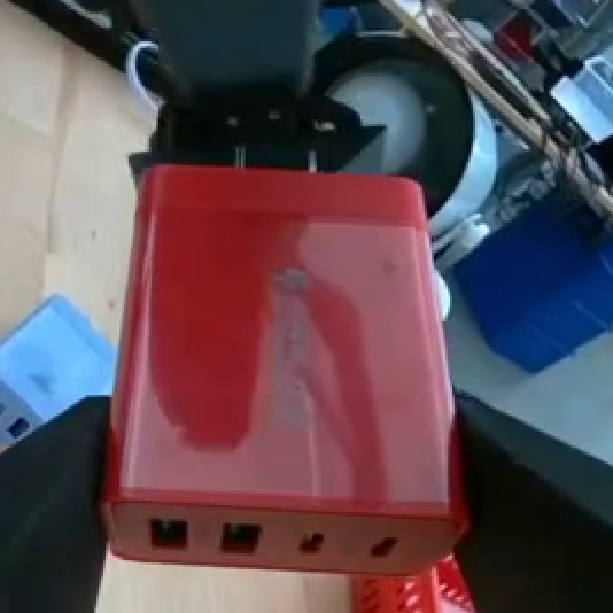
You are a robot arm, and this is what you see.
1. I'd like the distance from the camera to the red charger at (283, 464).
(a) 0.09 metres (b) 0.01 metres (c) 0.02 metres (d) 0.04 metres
a
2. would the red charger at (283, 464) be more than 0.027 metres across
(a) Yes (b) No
a
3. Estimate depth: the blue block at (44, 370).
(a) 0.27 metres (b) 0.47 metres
a
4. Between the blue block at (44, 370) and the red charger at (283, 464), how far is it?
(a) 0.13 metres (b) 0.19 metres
b
